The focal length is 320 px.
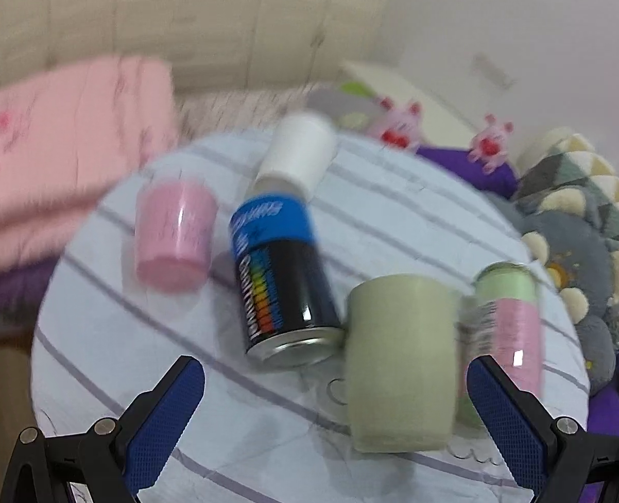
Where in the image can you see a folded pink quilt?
[32,170]

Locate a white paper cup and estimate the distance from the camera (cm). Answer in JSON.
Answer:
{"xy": [301, 151], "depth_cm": 28.3}

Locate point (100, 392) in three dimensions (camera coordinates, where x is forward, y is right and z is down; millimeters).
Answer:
(168, -146, 93)

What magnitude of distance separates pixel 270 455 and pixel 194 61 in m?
1.86

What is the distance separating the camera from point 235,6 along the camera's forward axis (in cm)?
128.9

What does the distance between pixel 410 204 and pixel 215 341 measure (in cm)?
26.1

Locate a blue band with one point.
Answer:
[274, 221]

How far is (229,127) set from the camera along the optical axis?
116.7 cm

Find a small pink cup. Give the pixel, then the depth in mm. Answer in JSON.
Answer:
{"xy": [174, 236], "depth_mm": 204}

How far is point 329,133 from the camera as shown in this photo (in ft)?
0.99

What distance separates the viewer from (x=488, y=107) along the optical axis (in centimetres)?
111.2

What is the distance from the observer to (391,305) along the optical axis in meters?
0.18

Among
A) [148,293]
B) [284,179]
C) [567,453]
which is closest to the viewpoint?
[567,453]

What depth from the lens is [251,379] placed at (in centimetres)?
20.2

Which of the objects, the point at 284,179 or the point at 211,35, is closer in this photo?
the point at 284,179

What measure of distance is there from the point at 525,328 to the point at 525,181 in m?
0.84

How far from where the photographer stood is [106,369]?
0.18 m

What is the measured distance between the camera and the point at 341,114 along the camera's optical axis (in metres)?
1.07

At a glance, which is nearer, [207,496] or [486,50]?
[207,496]

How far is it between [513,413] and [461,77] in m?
1.57

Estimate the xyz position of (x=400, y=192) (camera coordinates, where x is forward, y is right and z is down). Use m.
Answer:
(0.366, 0.108, -0.071)
